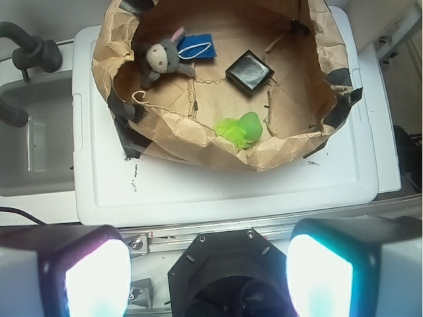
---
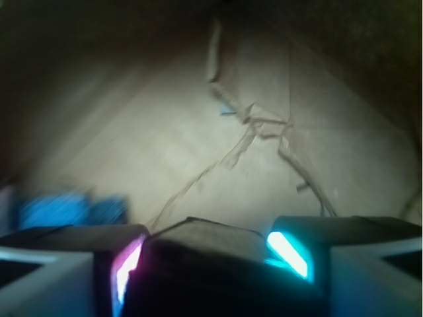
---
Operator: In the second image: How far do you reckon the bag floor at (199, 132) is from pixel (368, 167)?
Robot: ~91 mm
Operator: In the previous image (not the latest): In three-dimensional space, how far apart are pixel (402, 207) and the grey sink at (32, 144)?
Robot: ~539 mm
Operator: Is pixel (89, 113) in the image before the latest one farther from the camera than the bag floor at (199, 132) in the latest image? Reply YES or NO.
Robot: YES
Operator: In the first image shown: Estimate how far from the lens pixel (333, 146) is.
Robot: ~287 mm
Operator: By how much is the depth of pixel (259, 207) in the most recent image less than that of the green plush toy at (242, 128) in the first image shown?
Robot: 151 mm
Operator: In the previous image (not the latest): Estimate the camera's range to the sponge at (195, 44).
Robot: ~277 mm
